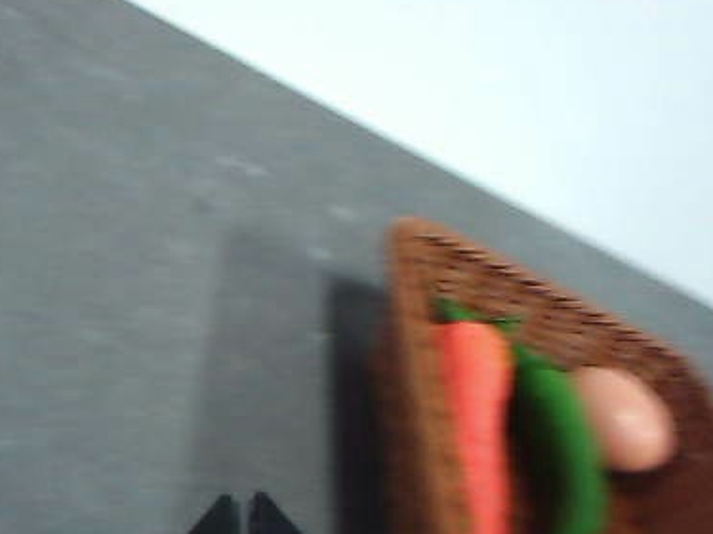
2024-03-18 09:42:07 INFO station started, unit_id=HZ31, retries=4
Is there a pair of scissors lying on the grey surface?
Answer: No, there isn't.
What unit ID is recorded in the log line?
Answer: The unit ID recorded is HZ31.
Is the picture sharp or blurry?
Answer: Blurry
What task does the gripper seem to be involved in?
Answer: Handling food items in a basket
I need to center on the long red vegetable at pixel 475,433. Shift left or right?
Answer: Right.
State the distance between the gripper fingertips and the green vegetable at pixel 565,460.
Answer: 11.4 inches.
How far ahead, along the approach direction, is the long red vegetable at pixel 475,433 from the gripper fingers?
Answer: 7.9 inches.
